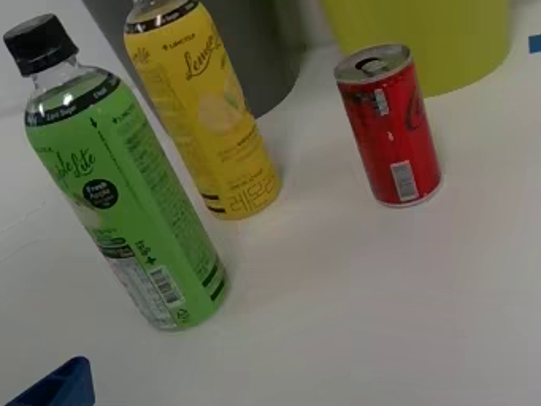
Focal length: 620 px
Roughly how long would you say the green bottle @ 121,195 is? -> 20.8 centimetres
gripper aperture needed for the green bottle @ 121,195? -> 5.9 centimetres
Need depth of the green bottle @ 121,195 from the camera. -> 35.0 centimetres
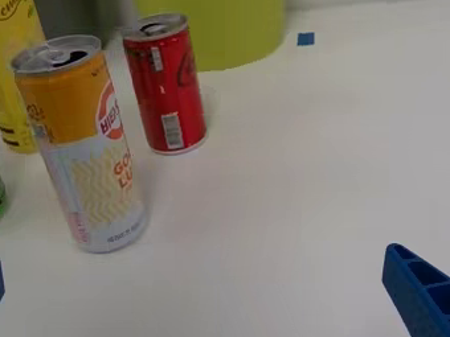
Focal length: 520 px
Roughly how long would you say the orange can @ 86,146 is? -> 14.0 centimetres
gripper aperture needed for the orange can @ 86,146? -> 5.0 centimetres
Need depth of the orange can @ 86,146 from the camera. -> 29.9 centimetres
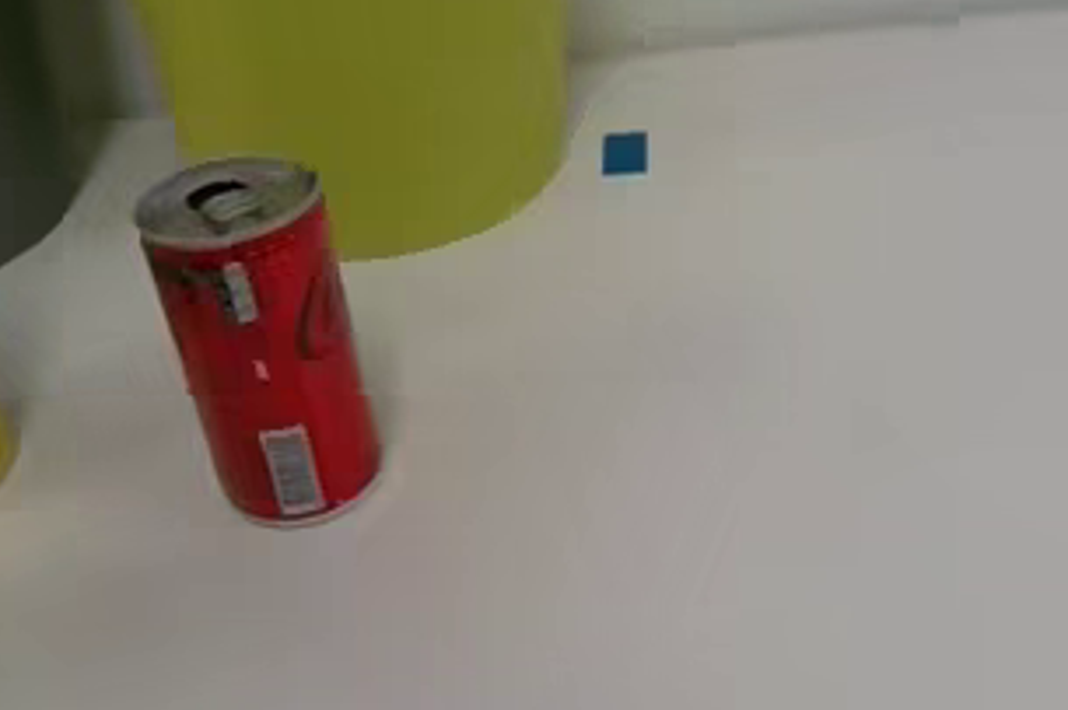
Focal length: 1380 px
Roughly how long would you say the red can @ 260,341 is? -> 11.1 centimetres
gripper aperture needed for the red can @ 260,341? -> 5.0 centimetres
Need depth of the red can @ 260,341 from the camera. -> 38.2 centimetres
